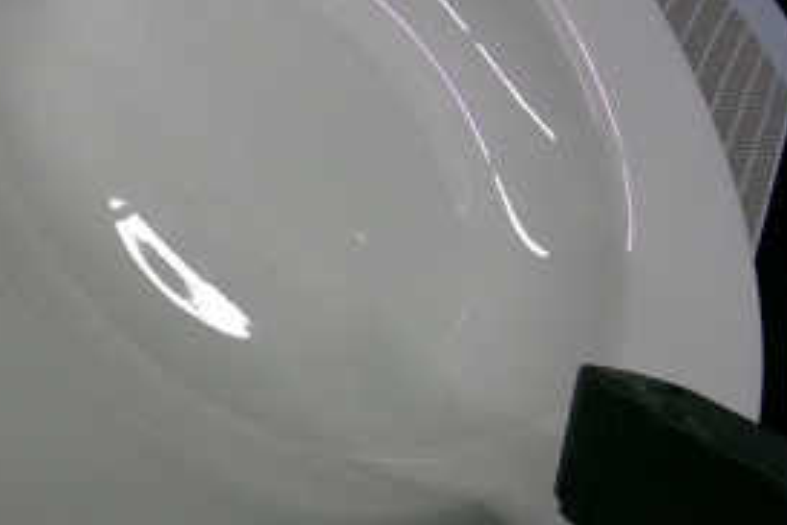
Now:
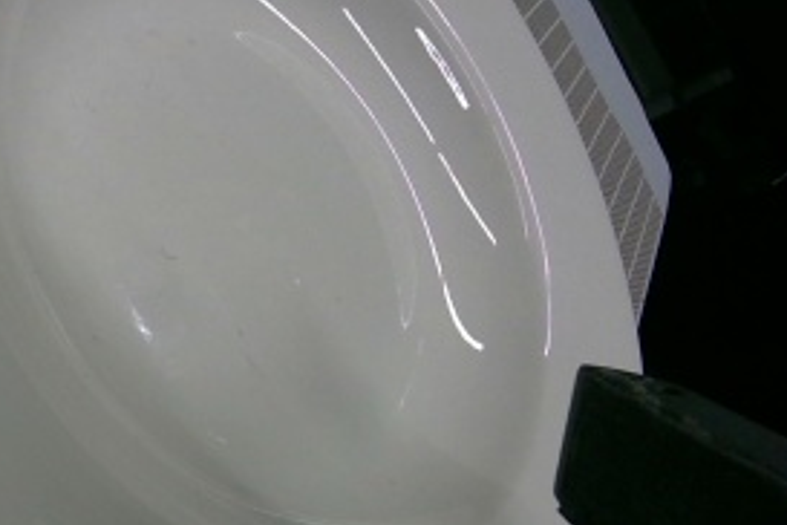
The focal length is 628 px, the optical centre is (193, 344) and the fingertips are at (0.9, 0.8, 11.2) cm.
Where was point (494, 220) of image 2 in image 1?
[551, 113]
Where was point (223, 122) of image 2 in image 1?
[235, 53]
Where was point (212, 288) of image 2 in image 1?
[237, 225]
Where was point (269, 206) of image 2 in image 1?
[292, 133]
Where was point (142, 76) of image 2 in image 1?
[144, 19]
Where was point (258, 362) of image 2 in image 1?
[293, 298]
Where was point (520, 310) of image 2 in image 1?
[591, 207]
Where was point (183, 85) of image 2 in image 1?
[188, 21]
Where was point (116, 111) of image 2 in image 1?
[119, 58]
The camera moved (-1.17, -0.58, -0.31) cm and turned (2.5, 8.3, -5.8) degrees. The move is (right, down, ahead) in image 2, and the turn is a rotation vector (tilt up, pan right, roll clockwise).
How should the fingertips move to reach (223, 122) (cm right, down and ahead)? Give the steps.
Match in image 1: (235, 53)
Lens distortion: small
Corrected for the turn = (235, 53) rotated by (-2.5, -8.3, 5.8) degrees = (171, 87)
Parallax in x = 171 - 223 = -52 px
Pixels from centre = 171 - 193 = -22 px
Depth = (focal length · move right - pixels from centre · move ahead) / parallax = (628 · (-1.17) - (-22) · (-0.31)) / (-52) = (-734.76 - 6.82) / (-52) = -741.58 / (-52) = 14.3 cm
Right of the camera = (x - centre x) · depth / focal length = (223 - 193) · 14.3 / 628 = 0.7 cm
Down from the camera = (y - centre y) · depth / focal length = (122 - 344) · 14.3 / 628 = -5.1 cm
Offset = (right, down, depth) - fingertips = (0.7, -5.1, 14.3) - (0.9, 0.8, 11.2) = (-0.2, -5.9, 3.1) cm
Between the fingers? no
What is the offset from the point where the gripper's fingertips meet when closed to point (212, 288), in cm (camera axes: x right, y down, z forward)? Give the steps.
Match in image 1: (237, 225)
Lens distortion: small
Corrected for the turn = (237, 225) rotated by (-2.5, -8.3, 5.8) degrees = (156, 254)
Parallax in x = 156 - 212 = -56 px
Pixels from centre = 156 - 193 = -37 px
Depth = (focal length · move right - pixels from centre · move ahead) / parallax = (628 · (-1.17) - (-37) · (-0.31)) / (-56) = (-734.76 - 11.47) / (-56) = -746.23 / (-56) = 13.3 cm
Right of the camera = (x - centre x) · depth / focal length = (212 - 193) · 13.3 / 628 = 0.4 cm
Down from the camera = (y - centre y) · depth / focal length = (288 - 344) · 13.3 / 628 = -1.2 cm
Offset = (right, down, depth) - fingertips = (0.4, -1.2, 13.3) - (0.9, 0.8, 11.2) = (-0.5, -2.0, 2.1) cm
Between the fingers? no
